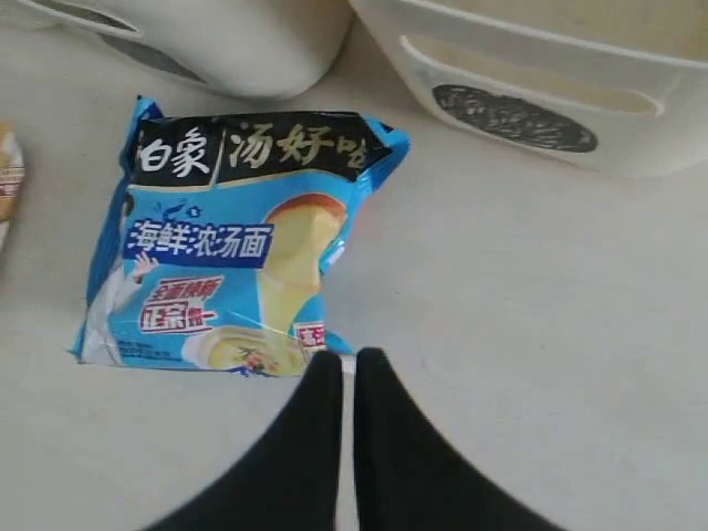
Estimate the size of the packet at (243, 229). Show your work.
Physical size ≈ 12.8 cm
Endpoints: (205, 368), (275, 113)
Size in pixels = sqrt((275 - 205)^2 + (368 - 113)^2) = 264 px
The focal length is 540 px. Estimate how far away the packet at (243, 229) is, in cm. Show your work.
Distance = focal length * physical size / size in pixels = 540 * 12.8 / 264 = 26.2 cm
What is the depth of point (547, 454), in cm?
24.6
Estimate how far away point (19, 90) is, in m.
0.376
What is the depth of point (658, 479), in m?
0.230
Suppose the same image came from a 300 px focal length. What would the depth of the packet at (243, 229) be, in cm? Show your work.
Distance = focal length * physical size / size in pixels = 300 * 12.8 / 264 = 14.5 cm
